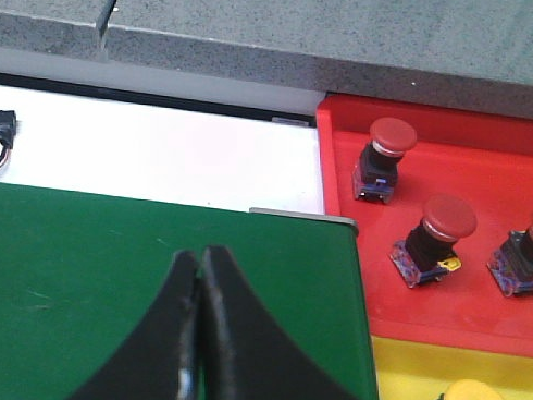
Swinging the camera right or left: which one points it more away from the round red-capped push button at (449, 221)?
Left.
Suppose I mirror this picture across its horizontal axis. Would the round red-capped push button at (449, 221) then appear on the right or left?
Right.
